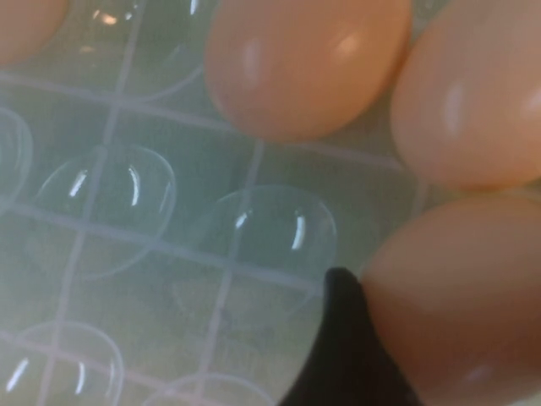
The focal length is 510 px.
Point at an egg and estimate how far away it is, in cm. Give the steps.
Position in the image: (293, 68)
Edge pixels: (205, 71), (395, 71)
Span in pixels = 395 - 205 = 190 px
Actual span ≈ 4.6 cm
Depth = focal length × actual span / span in pixels = 510 × 4.6 / 190 = 12.3 cm
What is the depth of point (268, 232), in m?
0.15
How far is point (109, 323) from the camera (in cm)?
15.8
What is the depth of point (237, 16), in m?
0.12
